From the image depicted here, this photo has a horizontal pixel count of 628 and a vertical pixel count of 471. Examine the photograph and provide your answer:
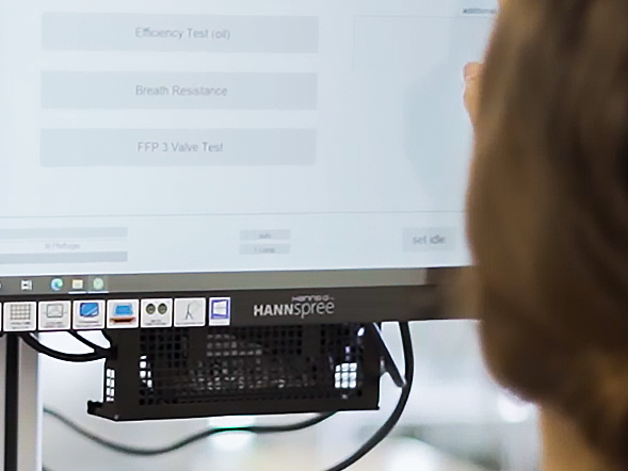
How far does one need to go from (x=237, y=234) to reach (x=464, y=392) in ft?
15.6

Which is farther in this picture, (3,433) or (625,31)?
(3,433)

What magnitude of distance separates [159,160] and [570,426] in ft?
1.41

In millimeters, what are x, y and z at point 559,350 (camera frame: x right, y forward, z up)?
(105, 702, -49)

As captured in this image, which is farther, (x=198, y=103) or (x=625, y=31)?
(x=198, y=103)

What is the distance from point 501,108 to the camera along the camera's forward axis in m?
0.71

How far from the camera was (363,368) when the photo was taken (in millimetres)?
1236

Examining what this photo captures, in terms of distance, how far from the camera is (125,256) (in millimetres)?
1087

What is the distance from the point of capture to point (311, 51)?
1119 millimetres

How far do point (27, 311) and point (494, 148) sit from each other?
45 cm

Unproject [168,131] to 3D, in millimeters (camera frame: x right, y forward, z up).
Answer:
(-100, 1085, 72)

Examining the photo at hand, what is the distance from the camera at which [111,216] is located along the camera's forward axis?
1.08 meters

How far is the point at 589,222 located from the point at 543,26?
0.29ft

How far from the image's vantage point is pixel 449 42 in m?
1.16

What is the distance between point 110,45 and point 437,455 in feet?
10.0

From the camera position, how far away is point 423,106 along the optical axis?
3.79ft

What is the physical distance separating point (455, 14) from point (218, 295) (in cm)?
27

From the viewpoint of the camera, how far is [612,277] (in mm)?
675

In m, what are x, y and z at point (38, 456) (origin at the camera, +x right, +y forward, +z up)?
(-0.21, 1.18, -0.17)

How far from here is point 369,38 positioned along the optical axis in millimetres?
1135
